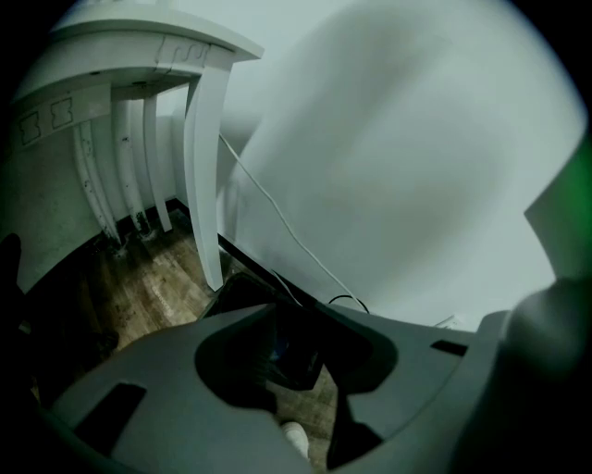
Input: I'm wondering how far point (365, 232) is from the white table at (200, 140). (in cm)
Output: 40.7 centimeters
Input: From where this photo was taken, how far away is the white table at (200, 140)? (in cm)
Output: 18.5 centimeters
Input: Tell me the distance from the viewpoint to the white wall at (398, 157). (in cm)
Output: 22.2 centimeters
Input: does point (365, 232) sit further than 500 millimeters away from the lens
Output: no
